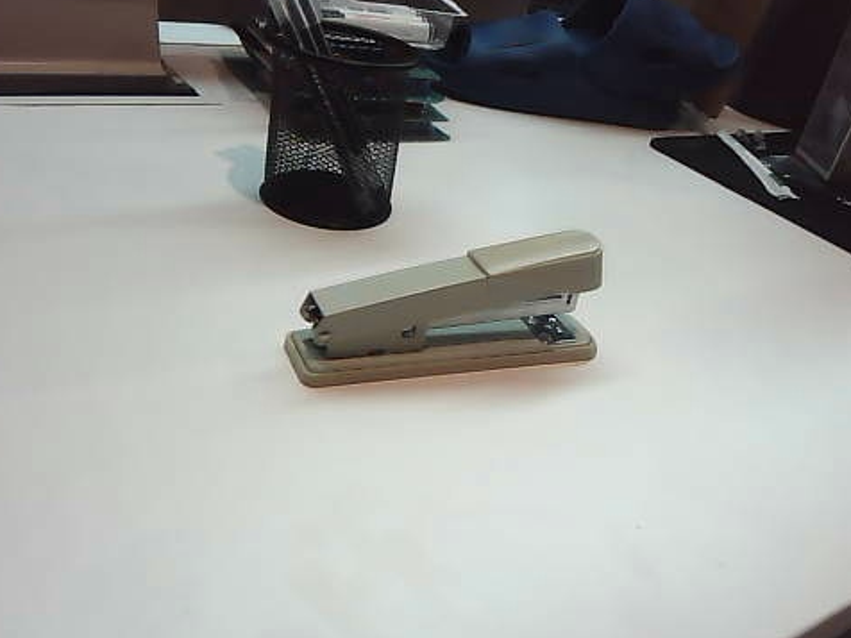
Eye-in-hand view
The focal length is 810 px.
the stapler seen at (490, 308) width (real) - 2.1 inches
the stapler seen at (490, 308) camera range - 14.9 inches
